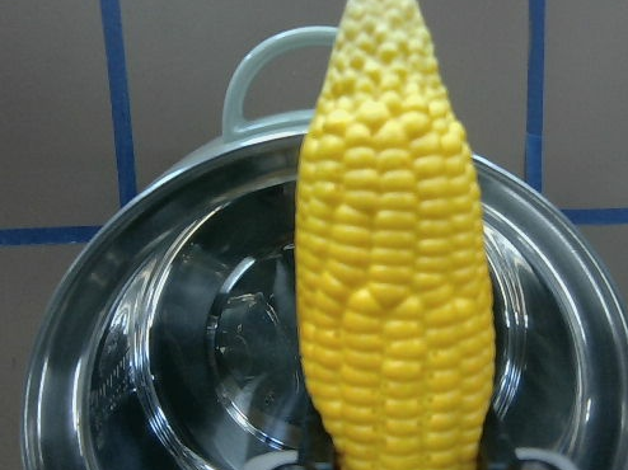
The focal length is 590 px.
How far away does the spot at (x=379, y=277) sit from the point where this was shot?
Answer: 11.5 cm
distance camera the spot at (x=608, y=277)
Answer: 21.9 cm
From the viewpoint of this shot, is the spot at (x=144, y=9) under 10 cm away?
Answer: no
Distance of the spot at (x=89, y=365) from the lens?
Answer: 23.4 cm
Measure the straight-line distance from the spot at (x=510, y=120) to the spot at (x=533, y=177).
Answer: 3.7 cm
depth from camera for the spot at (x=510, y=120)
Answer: 33.6 cm
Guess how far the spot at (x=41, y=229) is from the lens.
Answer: 34.5 cm
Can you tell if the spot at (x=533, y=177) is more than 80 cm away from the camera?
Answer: no
